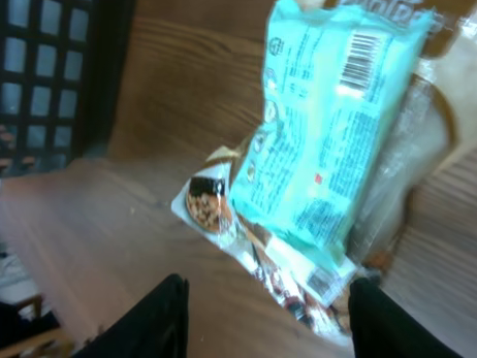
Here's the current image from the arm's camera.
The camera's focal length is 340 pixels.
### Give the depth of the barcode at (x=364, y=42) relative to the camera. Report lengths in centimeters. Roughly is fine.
In camera coordinates, the barcode at (x=364, y=42) has a depth of 15 centimeters.

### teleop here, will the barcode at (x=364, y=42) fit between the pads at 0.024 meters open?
Yes

